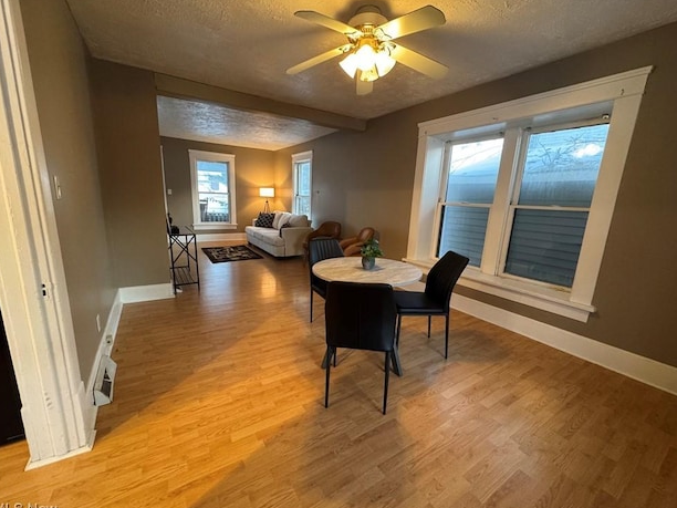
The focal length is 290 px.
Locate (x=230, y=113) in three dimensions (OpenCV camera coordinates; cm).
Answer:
(-168, -219, 452)

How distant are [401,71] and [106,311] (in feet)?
11.6

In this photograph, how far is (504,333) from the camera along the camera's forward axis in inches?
114

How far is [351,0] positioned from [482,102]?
74.1 inches

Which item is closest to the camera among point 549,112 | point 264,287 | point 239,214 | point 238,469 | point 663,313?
point 238,469

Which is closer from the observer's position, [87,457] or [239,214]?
[87,457]

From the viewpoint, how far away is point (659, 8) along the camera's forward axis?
5.82ft

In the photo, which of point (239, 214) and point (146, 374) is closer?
point (146, 374)

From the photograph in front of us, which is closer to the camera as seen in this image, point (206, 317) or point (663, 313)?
point (663, 313)

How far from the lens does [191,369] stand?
2.15 m

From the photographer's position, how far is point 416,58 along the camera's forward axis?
6.41 feet

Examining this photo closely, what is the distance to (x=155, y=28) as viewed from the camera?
223 centimetres

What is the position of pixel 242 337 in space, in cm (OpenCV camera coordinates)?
(-89, 78, 266)

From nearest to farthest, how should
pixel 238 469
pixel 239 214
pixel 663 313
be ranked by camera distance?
1. pixel 238 469
2. pixel 663 313
3. pixel 239 214

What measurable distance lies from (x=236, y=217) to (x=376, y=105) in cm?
543

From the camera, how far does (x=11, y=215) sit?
115 cm

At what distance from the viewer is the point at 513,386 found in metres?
2.06

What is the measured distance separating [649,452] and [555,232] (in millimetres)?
1843

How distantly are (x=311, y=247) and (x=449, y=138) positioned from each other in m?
2.31

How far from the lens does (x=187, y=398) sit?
1.84m

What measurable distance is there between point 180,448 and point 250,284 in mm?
2811

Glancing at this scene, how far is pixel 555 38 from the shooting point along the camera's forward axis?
7.00 ft

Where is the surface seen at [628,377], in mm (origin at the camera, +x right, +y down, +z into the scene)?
(2288, 978, 2190)
